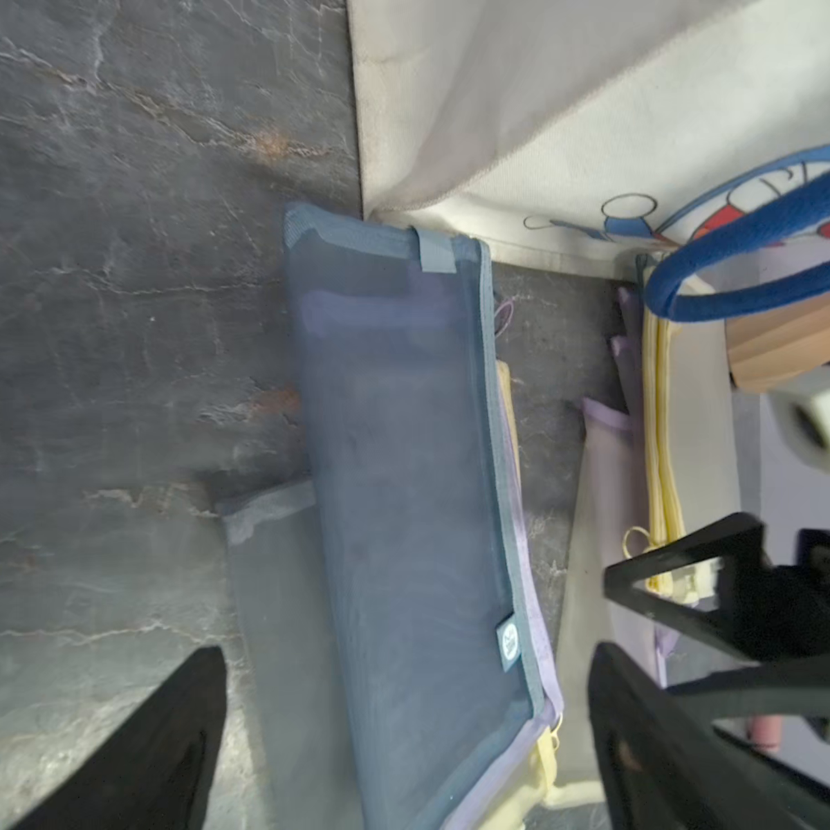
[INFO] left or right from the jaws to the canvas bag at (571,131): Right
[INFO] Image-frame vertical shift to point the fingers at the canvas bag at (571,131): Up
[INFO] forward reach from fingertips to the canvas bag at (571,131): 0.13m
